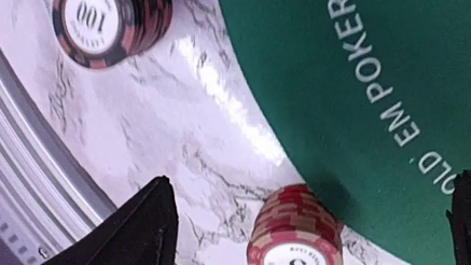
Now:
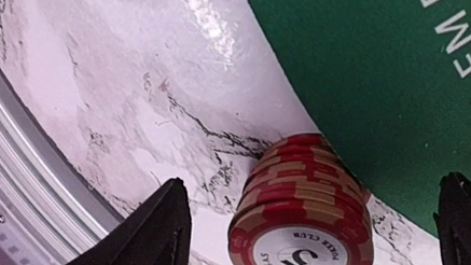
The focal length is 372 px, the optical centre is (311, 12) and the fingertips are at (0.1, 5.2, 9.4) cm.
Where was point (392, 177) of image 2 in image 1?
[357, 212]
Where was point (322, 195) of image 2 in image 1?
[307, 223]
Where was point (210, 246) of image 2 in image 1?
out of view
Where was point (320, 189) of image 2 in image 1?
[306, 219]
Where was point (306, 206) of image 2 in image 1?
[297, 230]
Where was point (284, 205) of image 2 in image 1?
[283, 230]
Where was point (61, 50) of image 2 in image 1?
[116, 127]
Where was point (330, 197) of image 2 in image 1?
[312, 224]
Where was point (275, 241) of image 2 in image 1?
[278, 254]
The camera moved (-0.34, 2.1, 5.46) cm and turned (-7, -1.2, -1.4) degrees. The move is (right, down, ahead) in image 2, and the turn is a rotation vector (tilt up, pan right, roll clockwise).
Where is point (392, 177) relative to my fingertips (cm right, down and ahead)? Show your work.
Same point in image 1: (357, 212)
Lens distortion: significant, but it mostly cancels in the depth
With the camera's turn undone = (357, 212) rotated by (7, 1.2, 1.4) degrees = (358, 158)
Disparity in x = 358 - 392 = -34 px
Pixels from centre = 358 - 311 = 47 px
Depth = (focal length * move right - pixels from centre * move ahead) / disparity = (372 * (-0.34) - 47 * 5.46) / (-34) = (-126.48 - 256.62) / (-34) = -383.1 / (-34) = 11.3 cm
Right of the camera ≈ 2.7 cm
Down from the camera ≈ 5.4 cm
Offset = (right, down, depth) - fingertips = (2.7, 5.4, 11.3) - (0.1, 5.2, 9.4) = (2.6, 0.2, 1.9) cm
Is that point where the fingertips would close? no
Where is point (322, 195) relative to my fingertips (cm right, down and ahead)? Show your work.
Same point in image 1: (307, 223)
Lens distortion: too large to triangulate
Depth ≈ 8.6 cm
Right of the camera ≈ 0.3 cm
Down from the camera ≈ 4.6 cm
Offset = (right, down, depth) - fingertips = (0.3, 4.6, 8.6) - (0.1, 5.2, 9.4) = (0.2, -0.6, -0.8) cm
Is that point where the fingertips would close? yes
